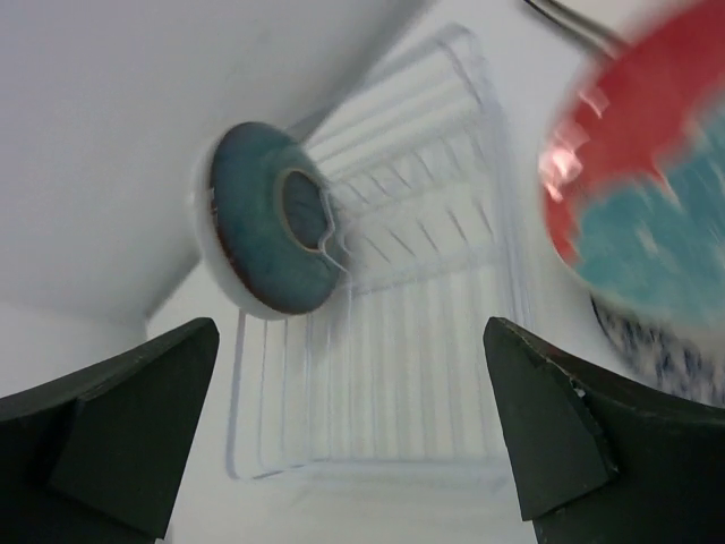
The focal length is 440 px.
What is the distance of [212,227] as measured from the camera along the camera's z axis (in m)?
0.389

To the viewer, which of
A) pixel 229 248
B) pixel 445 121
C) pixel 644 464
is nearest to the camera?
pixel 644 464

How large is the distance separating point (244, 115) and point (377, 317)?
0.407m

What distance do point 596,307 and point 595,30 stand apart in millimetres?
289

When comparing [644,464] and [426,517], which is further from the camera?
[426,517]

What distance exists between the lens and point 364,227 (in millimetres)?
572

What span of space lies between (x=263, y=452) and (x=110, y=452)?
500mm

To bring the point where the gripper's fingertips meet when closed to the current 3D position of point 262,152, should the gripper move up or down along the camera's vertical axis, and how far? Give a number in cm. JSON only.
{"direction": "up", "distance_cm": 13.9}

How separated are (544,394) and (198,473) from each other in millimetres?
617

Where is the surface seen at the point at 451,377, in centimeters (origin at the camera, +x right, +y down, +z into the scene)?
(8.6, 9.9, 44.1)

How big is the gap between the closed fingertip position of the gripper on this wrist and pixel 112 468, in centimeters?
7.9

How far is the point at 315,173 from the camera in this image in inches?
19.65

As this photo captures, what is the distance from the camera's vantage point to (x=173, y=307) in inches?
30.02

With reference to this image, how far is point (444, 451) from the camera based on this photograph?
422mm

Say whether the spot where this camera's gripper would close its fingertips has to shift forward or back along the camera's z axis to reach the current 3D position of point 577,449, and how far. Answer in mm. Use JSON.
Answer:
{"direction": "back", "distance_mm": 65}

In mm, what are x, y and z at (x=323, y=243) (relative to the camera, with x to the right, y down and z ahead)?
(-45, -38, 475)

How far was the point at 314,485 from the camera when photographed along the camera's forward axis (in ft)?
1.613

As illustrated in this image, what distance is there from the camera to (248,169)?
412 mm

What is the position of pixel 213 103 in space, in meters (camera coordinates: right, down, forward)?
(-0.229, -0.263, 0.663)

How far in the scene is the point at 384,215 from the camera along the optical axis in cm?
55.8

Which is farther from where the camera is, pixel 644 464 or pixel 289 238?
pixel 289 238

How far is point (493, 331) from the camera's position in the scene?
14.1cm

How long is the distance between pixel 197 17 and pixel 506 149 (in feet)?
1.412

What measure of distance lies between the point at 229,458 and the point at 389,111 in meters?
0.514

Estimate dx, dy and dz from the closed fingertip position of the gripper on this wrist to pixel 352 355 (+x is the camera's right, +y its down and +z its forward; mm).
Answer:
(-9, 73, 368)

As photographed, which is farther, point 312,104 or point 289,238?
point 312,104

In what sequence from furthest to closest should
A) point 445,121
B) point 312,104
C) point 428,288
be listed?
point 312,104, point 445,121, point 428,288
